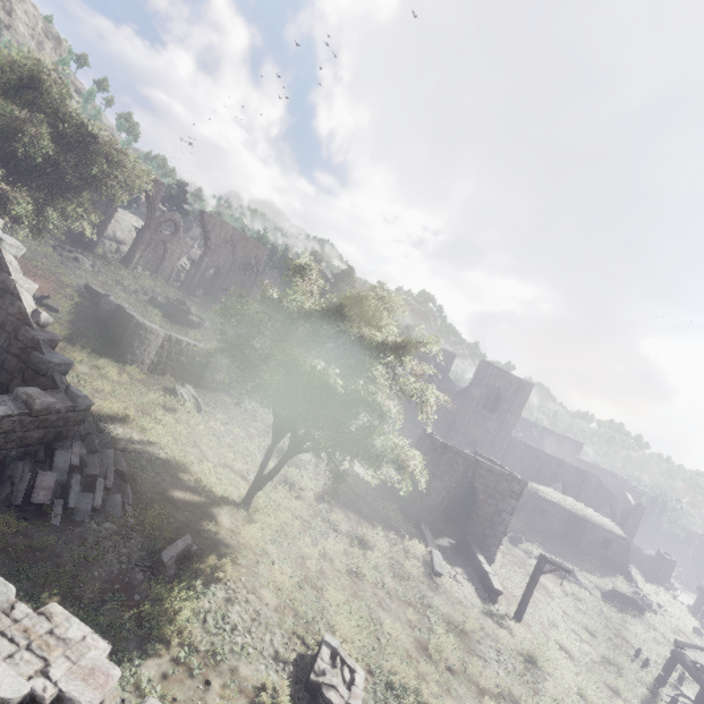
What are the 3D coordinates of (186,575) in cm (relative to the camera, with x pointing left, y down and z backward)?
(415, 559, -1099)

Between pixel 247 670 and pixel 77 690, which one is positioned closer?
pixel 77 690

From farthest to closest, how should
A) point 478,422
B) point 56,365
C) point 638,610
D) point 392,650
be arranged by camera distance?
point 478,422
point 638,610
point 392,650
point 56,365

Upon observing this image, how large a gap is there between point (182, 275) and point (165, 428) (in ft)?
170

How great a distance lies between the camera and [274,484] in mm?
19994

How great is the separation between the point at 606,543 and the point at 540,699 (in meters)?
31.9

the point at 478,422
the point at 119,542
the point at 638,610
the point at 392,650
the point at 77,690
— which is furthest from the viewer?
the point at 478,422

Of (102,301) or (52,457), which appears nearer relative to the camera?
(52,457)

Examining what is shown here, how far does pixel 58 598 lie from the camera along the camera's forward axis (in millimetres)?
9126

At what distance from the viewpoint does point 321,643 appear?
11340 millimetres

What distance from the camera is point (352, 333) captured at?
14.4 m

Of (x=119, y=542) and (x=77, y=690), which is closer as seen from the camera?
(x=77, y=690)

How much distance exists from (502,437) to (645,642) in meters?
20.1

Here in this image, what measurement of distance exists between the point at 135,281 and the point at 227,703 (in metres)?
37.5

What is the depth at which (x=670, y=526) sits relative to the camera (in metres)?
78.0

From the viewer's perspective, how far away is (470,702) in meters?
13.2

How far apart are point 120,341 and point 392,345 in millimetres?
16306

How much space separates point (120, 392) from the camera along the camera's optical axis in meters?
19.2

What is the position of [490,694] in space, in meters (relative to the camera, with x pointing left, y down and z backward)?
(-4.51, 11.06, -14.30)

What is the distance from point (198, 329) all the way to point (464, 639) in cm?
2997

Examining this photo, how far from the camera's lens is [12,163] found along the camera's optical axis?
17754 mm

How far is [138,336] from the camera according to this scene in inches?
872

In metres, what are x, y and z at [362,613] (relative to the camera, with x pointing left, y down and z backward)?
(-0.36, 8.65, -14.54)
